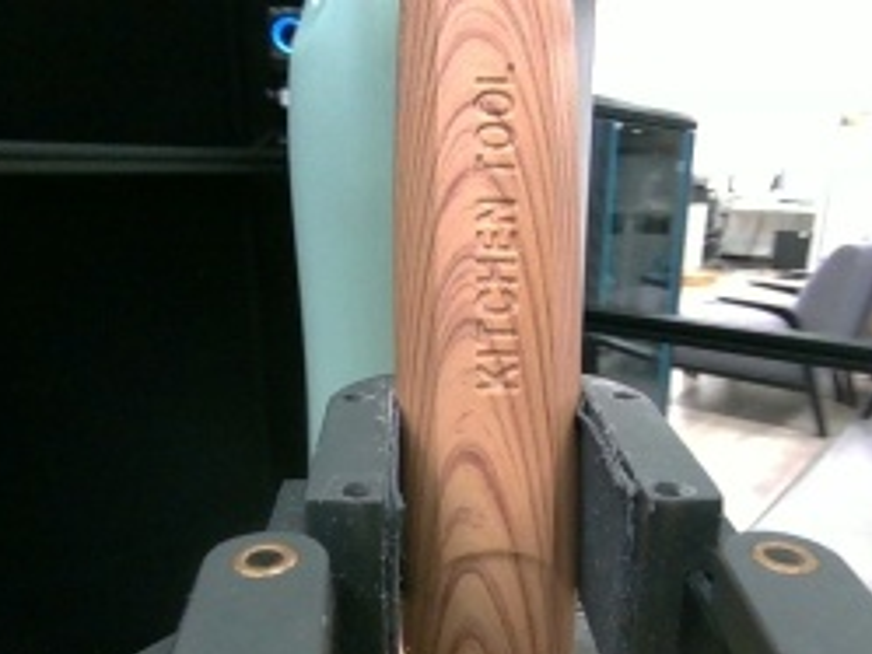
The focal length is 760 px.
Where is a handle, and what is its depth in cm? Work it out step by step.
Pixel: (488, 351)
Opposite edges: (397, 353), (579, 353)
Size in pixels = 579 − 397 = 182 px
Actual size ≈ 2.3 cm
Distance from the camera = focal length × actual size / size in pixels = 760 × 2.3 / 182 = 9.6 cm
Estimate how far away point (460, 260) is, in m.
0.093
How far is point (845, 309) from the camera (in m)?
3.116
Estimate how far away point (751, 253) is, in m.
4.668
